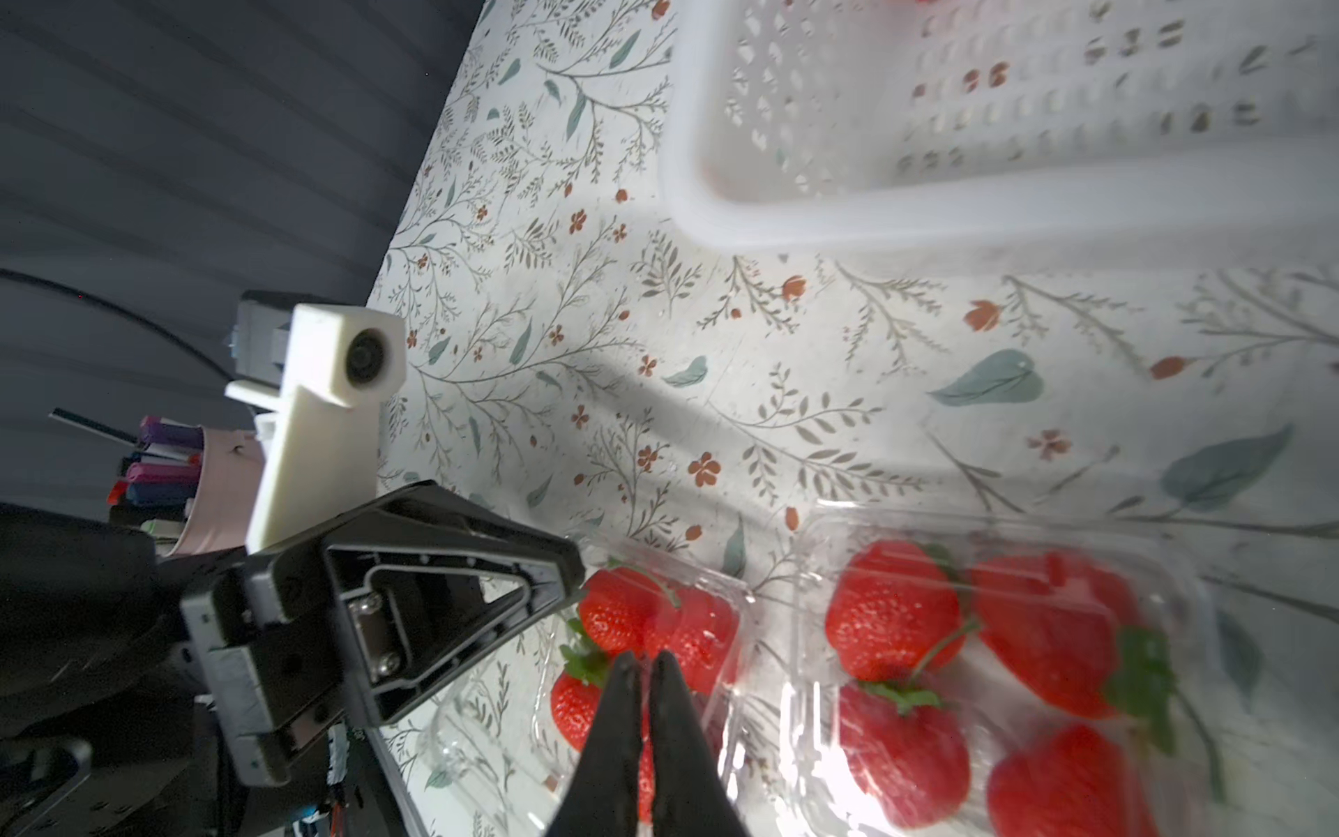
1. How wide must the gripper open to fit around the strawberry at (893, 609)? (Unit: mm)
About 41 mm.
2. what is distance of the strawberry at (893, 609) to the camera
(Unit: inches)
About 5.8 in.
